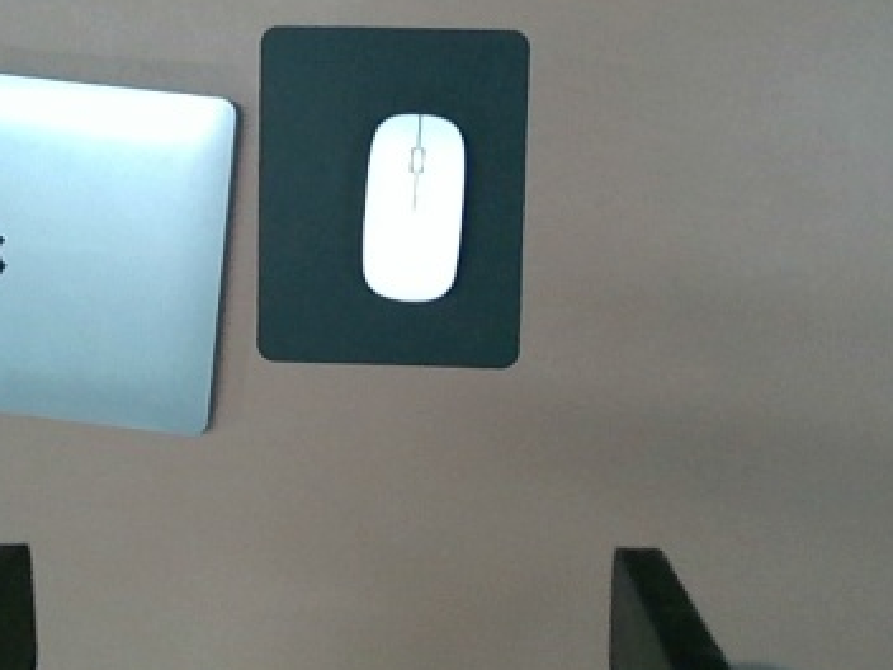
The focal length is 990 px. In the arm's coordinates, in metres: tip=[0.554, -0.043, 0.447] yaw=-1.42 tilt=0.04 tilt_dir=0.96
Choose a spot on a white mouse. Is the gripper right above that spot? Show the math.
White mouse: pixel (417, 151)
Where the gripper would land: (390, 286)
Error right in the image ≈ 0.018 m
Error up in the image ≈ 0.082 m
Image right, in the arm's axes = (cos(yaw), sin(yaw)) = (cos(-1.42), sin(-1.42)) = (0.150, -0.989)
Image up, in the arm's axes = (-sin(yaw), cos(yaw)) = (0.989, 0.150)
Move = error right × image right + error up × image up = 0.018 × (0.150, -0.989) + 0.082 × (0.989, 0.150) = (0.084, -0.006) m
New position = tip + move = (0.554, -0.043) + (0.084, -0.006) = (0.638, -0.049) m
Distance to move = √(0.084² + (-0.006)²) = 0.084 m
Lined up (within 0.02 m)? 0.084 ≥ 0.02, so no
